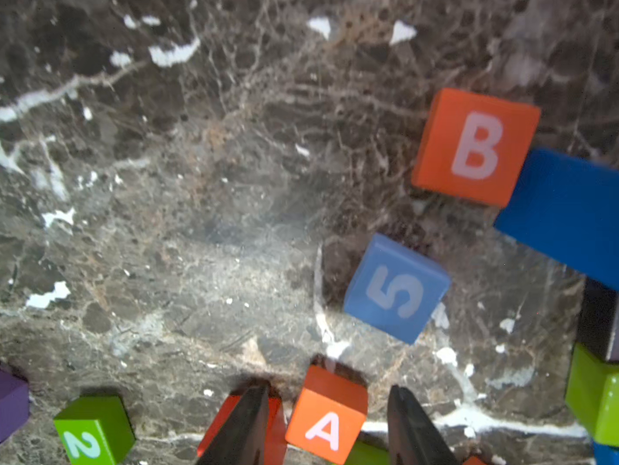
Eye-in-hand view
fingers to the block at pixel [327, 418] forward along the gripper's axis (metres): 0.018
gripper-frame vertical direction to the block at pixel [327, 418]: down
